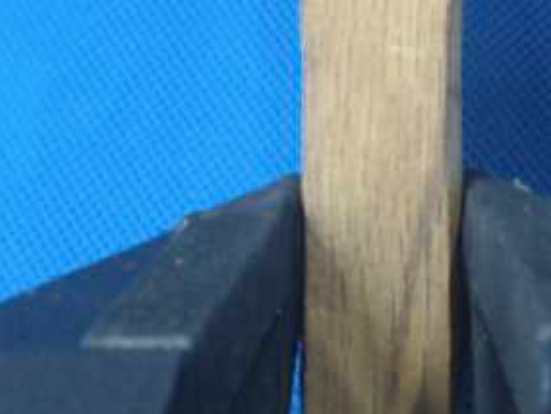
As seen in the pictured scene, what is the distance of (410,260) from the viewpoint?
0.463ft

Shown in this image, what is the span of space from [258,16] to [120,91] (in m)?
0.021

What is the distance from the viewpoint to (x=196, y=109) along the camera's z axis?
0.549ft

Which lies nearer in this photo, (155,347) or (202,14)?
(155,347)

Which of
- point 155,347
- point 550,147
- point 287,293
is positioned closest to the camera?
point 155,347

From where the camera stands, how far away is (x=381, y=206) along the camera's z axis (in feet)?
0.467

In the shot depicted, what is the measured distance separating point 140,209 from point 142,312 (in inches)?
2.94

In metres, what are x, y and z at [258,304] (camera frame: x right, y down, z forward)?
(-0.001, 0.009, 0.112)

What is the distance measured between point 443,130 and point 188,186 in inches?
1.53

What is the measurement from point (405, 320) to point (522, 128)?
0.033 meters

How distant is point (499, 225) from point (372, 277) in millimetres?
27

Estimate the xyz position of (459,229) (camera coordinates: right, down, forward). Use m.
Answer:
(0.021, 0.003, 0.145)

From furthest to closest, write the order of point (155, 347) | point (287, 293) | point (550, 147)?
point (550, 147)
point (287, 293)
point (155, 347)

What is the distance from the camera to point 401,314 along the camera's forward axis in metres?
0.141

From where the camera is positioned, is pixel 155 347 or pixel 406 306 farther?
pixel 406 306

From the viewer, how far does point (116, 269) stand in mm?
105

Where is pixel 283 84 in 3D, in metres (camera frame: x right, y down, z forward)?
(0.001, -0.016, 0.164)

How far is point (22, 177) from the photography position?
172 mm

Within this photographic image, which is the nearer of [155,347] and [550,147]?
[155,347]

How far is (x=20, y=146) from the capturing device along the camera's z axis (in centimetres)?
17.3

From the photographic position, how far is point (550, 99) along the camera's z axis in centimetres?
15.8

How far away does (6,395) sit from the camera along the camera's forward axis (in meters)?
0.080
